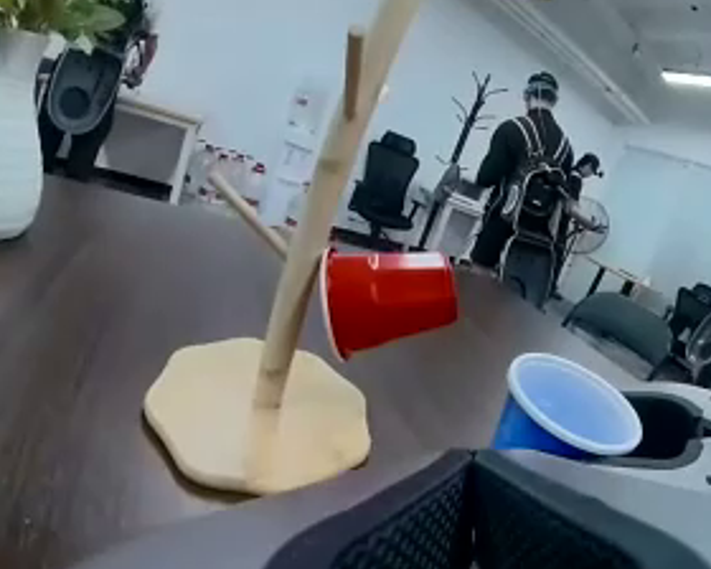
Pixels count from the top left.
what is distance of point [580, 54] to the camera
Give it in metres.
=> 2.92 m
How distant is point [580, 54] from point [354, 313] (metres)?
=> 4.11 m
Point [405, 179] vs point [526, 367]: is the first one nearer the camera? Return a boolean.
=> false
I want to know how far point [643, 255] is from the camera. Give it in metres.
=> 3.58 m
